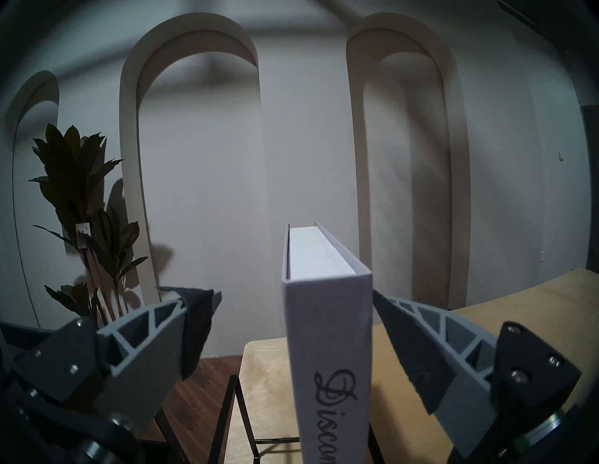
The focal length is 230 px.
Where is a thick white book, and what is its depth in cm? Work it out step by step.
Position in the image: (327, 284)
Endpoints: (287, 343), (371, 343)
Apparent size = 371 − 287 = 84 px
Real size ≈ 2.9 cm
Depth = focal length × real size / apparent size = 230 × 2.9 / 84 = 7.9 cm
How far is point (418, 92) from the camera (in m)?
1.416
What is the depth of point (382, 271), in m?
1.557
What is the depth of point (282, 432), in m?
0.271
